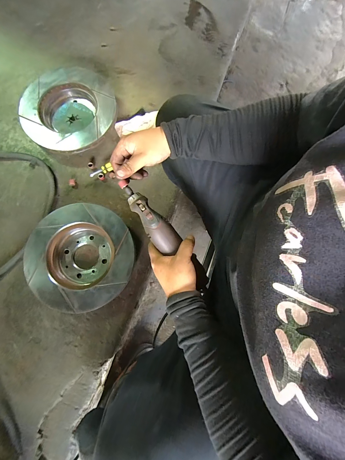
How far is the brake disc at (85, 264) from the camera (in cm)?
51.0
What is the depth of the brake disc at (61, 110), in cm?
58.9
